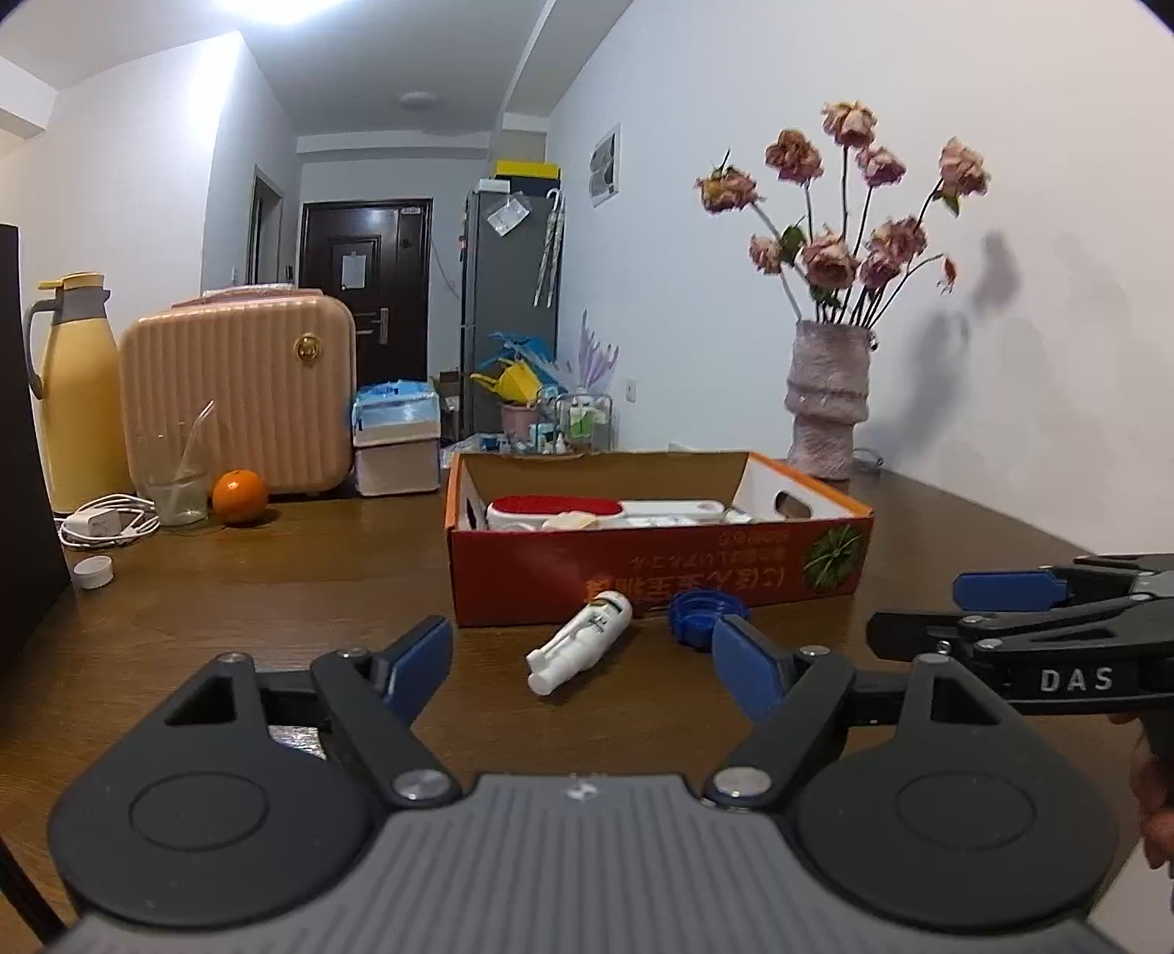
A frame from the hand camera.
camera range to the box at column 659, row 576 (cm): 36.6
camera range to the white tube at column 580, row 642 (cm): 30.1
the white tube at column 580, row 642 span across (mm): 28
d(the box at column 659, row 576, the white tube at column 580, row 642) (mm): 88
